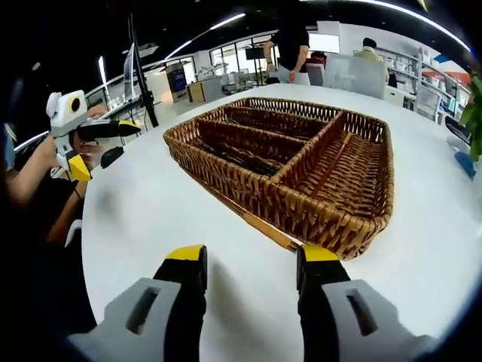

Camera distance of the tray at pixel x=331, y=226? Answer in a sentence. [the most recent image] The tray at pixel x=331, y=226 lies at roughly 9.5 cm from the camera.
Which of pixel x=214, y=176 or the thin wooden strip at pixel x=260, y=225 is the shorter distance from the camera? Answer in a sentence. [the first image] From the camera's viewpoint, the closer of pixel x=214, y=176 and the thin wooden strip at pixel x=260, y=225 is the thin wooden strip at pixel x=260, y=225.
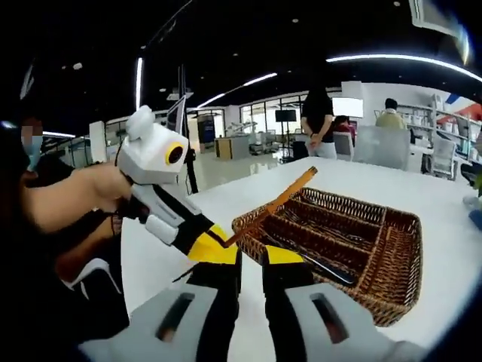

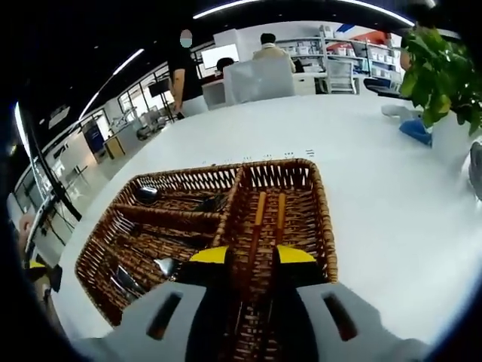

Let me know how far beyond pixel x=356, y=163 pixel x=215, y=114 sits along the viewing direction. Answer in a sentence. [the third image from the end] The front-to-back separation from pixel x=356, y=163 back to pixel x=215, y=114 is 15.4 cm.
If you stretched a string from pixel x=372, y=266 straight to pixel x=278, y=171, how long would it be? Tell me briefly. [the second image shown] The 3D distance between pixel x=372, y=266 and pixel x=278, y=171 comes to 66.8 cm.
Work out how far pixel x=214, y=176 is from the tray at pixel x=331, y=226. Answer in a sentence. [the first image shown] The vector from pixel x=214, y=176 to the tray at pixel x=331, y=226 has a length of 13.3 cm.
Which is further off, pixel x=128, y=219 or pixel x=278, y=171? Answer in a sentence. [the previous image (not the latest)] Measured from the camera, the farther of pixel x=128, y=219 and pixel x=278, y=171 is pixel x=278, y=171.
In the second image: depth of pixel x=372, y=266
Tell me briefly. The camera sees pixel x=372, y=266 at a depth of 17.4 cm.
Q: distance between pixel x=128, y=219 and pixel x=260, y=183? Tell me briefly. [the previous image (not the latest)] The distance of pixel x=128, y=219 from pixel x=260, y=183 is about 53.5 cm.
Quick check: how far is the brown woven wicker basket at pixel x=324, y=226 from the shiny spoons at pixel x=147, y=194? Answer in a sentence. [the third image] The estimated distance from the shiny spoons at pixel x=147, y=194 to the brown woven wicker basket at pixel x=324, y=226 is 30.0 cm.
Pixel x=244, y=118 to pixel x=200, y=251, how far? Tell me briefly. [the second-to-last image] The straight-line distance between pixel x=244, y=118 and pixel x=200, y=251 is 613.8 cm.
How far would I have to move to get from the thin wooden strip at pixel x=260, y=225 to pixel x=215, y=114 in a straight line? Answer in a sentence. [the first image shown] The direct distance between the thin wooden strip at pixel x=260, y=225 and pixel x=215, y=114 works out to 28.9 cm.
